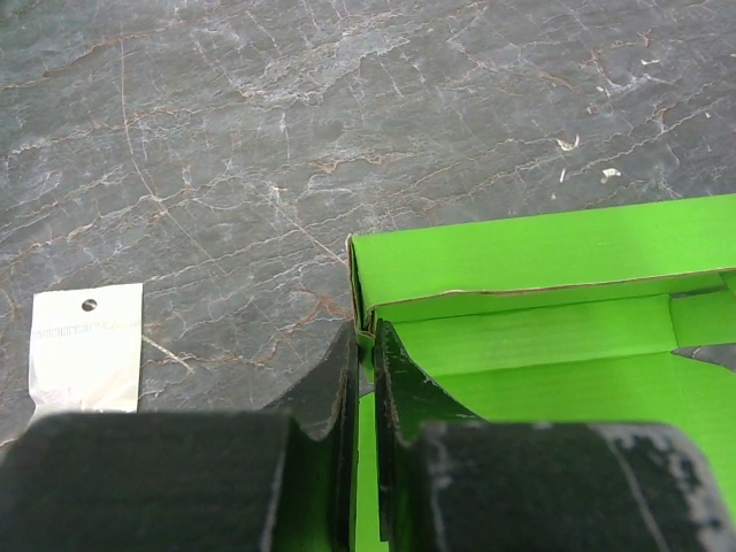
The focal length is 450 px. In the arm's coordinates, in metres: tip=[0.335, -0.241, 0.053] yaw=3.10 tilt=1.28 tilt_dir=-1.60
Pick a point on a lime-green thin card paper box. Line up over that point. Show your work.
Lime-green thin card paper box: pixel (547, 316)
Going straight down, the gripper lands at: (368, 336)
Gap right in the image ≈ 0.071 m
Gap up in the image ≈ 0.016 m
Image right, in the arm's axes = (cos(yaw), sin(yaw)) = (cos(3.10), sin(3.10)) = (-0.999, 0.042)
Image up, in the arm's axes = (-sin(yaw), cos(yaw)) = (-0.042, -0.999)
Move = gap right × image right + gap up × image up = 0.071 × (-0.999, 0.042) + 0.016 × (-0.042, -0.999) = (-0.072, -0.013) m
Target = tip + move = (0.335, -0.241) + (-0.072, -0.013) = (0.263, -0.254) m
Length of the move = √((-0.072)² + (-0.013)²) = 0.073 m
Already lined up (within 0.02 m)? 0.073 ≥ 0.02, so no
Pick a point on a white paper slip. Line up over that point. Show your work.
White paper slip: pixel (85, 330)
Going straight down, the gripper lands at: (368, 336)
Gap right in the image ≈ -0.124 m
Gap up in the image ≈ 0.015 m
Image right, in the arm's axes = (cos(yaw), sin(yaw)) = (cos(3.10), sin(3.10)) = (-0.999, 0.042)
Image up, in the arm's axes = (-sin(yaw), cos(yaw)) = (-0.042, -0.999)
Move = gap right × image right + gap up × image up = -0.124 × (-0.999, 0.042) + 0.015 × (-0.042, -0.999) = (0.123, -0.020) m
Target = tip + move = (0.335, -0.241) + (0.123, -0.020) = (0.458, -0.261) m
Length of the move = √(0.123² + (-0.020)²) = 0.125 m
Already lined up (within 0.02 m)? 0.125 ≥ 0.02, so no
